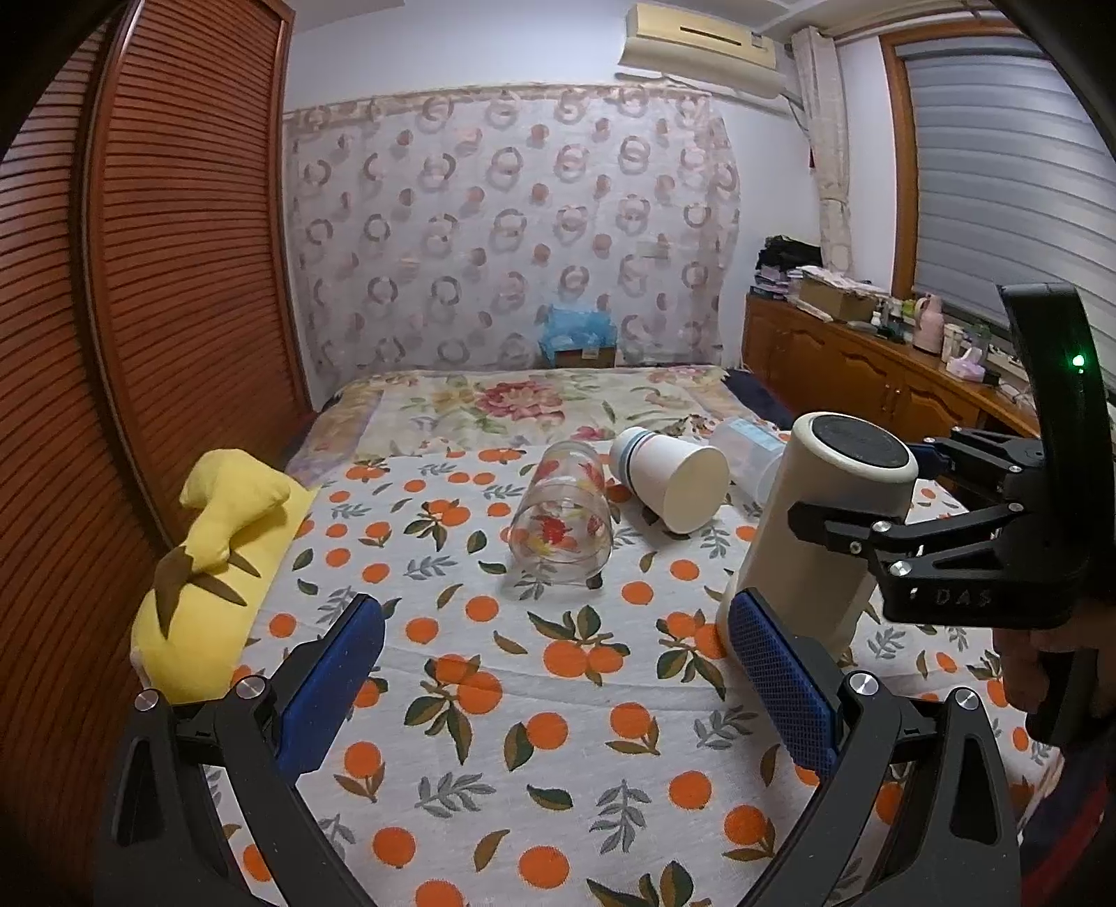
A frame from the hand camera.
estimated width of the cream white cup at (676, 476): 5.9 centimeters
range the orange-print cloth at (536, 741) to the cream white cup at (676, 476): 19.4 centimeters
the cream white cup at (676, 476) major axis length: 9.9 centimeters
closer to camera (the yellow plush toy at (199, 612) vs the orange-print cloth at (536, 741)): the orange-print cloth
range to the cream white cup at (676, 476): 29.2 centimeters
